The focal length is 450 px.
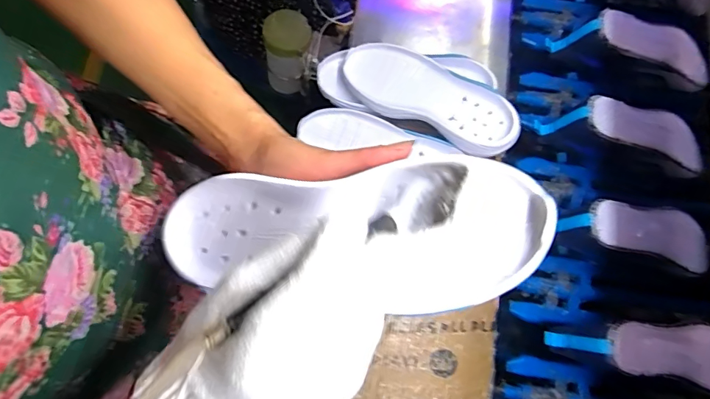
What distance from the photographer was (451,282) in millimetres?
264

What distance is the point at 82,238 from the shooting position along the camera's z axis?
0.238 m

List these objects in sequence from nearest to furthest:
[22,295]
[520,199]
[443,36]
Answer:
[22,295] < [520,199] < [443,36]

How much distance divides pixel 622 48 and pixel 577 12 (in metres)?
0.139

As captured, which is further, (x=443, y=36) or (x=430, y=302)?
(x=443, y=36)

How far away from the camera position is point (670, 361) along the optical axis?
55.5cm

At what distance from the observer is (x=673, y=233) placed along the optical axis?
1.968ft

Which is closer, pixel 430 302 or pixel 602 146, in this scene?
pixel 430 302

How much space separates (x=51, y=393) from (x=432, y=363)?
424 mm

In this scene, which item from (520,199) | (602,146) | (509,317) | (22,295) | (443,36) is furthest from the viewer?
(509,317)

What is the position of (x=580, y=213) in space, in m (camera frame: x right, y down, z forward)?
(0.279, 0.018, 0.571)

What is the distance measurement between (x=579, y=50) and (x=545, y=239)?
54.2cm

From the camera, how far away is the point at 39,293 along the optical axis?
21.2 cm

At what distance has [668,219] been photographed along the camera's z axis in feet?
1.976

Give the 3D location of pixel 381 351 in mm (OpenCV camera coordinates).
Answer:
(33, 191, 573)

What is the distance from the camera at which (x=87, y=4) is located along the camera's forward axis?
1.028 feet

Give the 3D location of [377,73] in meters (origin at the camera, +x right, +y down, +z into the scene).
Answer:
(0.031, -0.174, 0.631)

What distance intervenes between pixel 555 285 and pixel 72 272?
58.4 centimetres

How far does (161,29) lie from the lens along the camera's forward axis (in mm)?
321

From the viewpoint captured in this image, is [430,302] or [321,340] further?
[430,302]

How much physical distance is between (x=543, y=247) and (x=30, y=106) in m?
0.256

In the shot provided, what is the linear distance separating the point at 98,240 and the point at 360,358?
16.0cm

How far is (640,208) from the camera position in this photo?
1.934 feet
